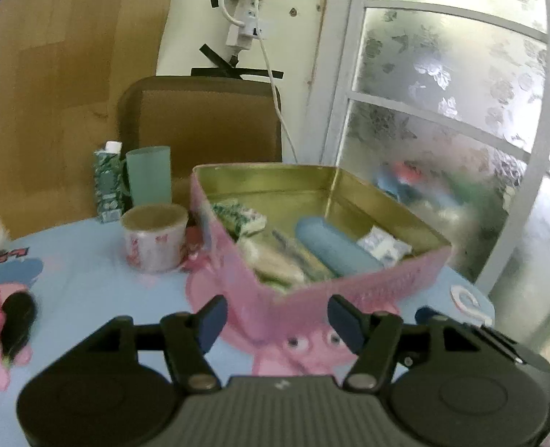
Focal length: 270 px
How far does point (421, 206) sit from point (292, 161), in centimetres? It comes to 35.1 centimetres.
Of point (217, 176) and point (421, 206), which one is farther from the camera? Point (421, 206) sits farther back.
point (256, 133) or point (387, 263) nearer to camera Point (387, 263) is closest.
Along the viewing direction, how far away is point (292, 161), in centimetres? Close to 71.0 centimetres.
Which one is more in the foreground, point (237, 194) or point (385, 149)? It looks like point (237, 194) is nearer.
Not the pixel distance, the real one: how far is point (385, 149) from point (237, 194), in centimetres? Roughly 36.5 centimetres.
